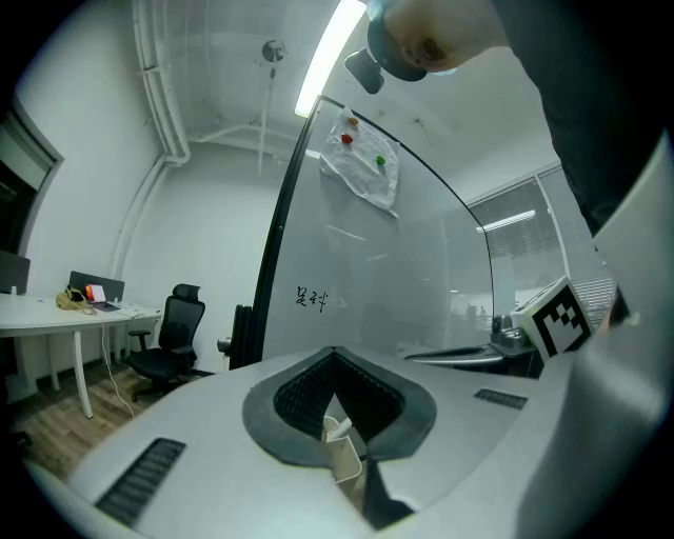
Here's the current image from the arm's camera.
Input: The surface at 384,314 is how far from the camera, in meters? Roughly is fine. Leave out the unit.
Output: 0.29
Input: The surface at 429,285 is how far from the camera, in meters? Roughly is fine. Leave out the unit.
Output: 0.37
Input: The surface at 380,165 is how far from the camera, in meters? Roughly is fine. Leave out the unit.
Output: 0.36
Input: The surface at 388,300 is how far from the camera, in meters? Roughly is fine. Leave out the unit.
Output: 0.30
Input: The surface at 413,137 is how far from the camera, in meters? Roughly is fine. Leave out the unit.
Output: 1.88
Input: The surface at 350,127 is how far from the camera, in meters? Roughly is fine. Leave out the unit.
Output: 0.33
